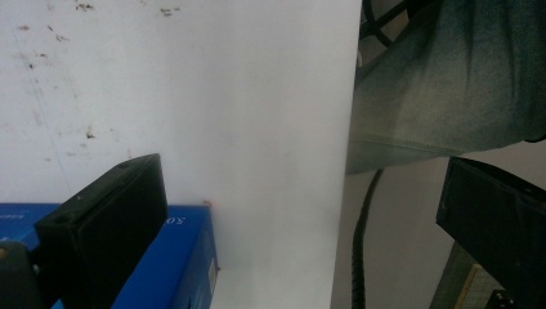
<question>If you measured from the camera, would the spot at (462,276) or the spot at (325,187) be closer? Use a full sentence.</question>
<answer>From the camera's viewpoint, the closer of the spot at (462,276) and the spot at (325,187) is the spot at (325,187).</answer>
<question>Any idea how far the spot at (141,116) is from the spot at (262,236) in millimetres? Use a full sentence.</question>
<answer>From the spot at (141,116) to the spot at (262,236) it is 181 mm.</answer>
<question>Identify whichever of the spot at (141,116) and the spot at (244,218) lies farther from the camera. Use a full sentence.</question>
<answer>Measured from the camera, the farther of the spot at (141,116) and the spot at (244,218) is the spot at (244,218).</answer>
